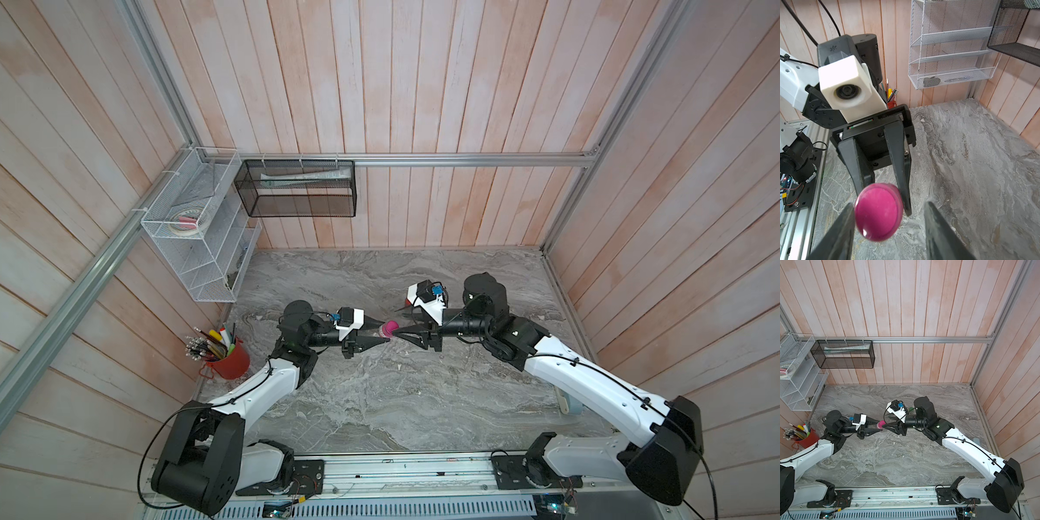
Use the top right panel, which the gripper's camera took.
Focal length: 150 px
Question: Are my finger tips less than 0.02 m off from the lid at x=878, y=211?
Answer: Yes

